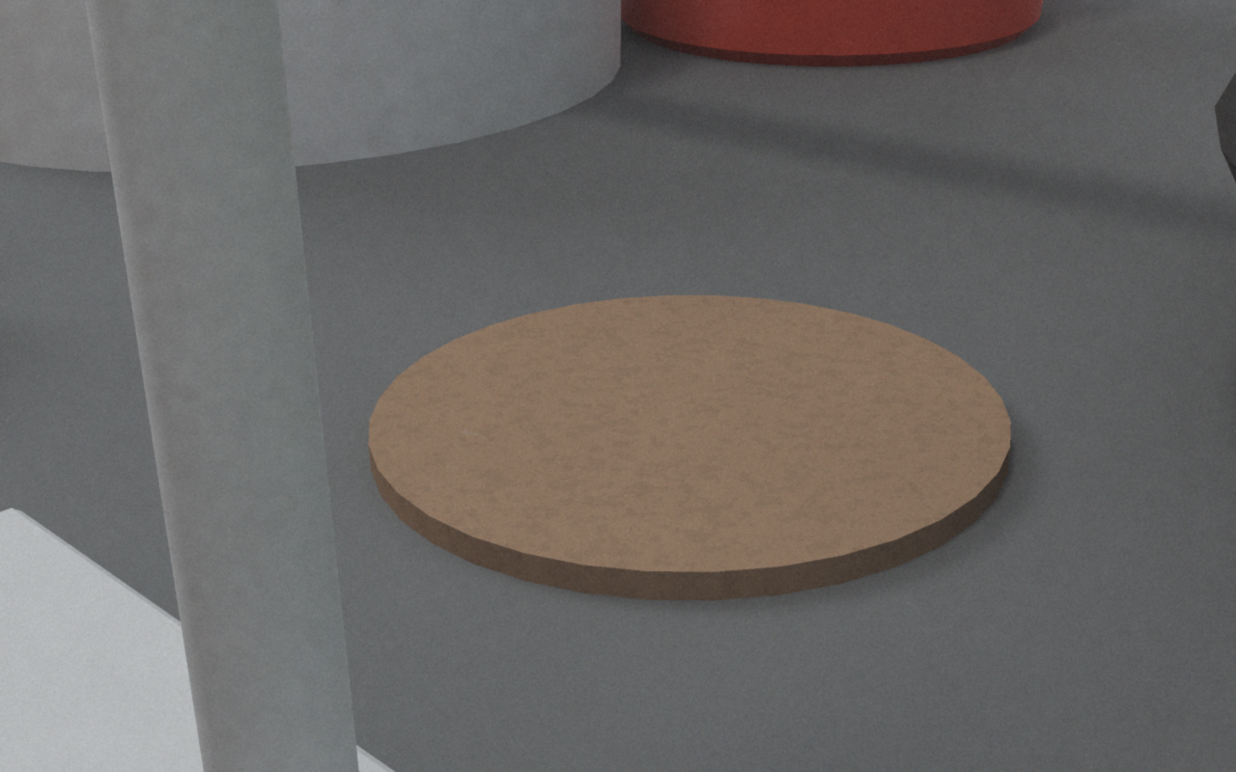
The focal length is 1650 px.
Would you say the spot at (x=66, y=590) or the coaster at (x=689, y=447) is farther from the camera?
[1] the spot at (x=66, y=590)
[2] the coaster at (x=689, y=447)

2

Quick one: depth of the spot at (x=515, y=300)?
[1] 0.56 meters
[2] 0.29 meters

2

Can you measure the spot at (x=10, y=194) to the coaster at (x=689, y=447)?
[1] 0.44 meters
[2] 0.29 meters
[3] 0.20 meters

3

Distance of the spot at (x=151, y=465) from the lens?
[1] 0.11 meters
[2] 0.24 meters

2

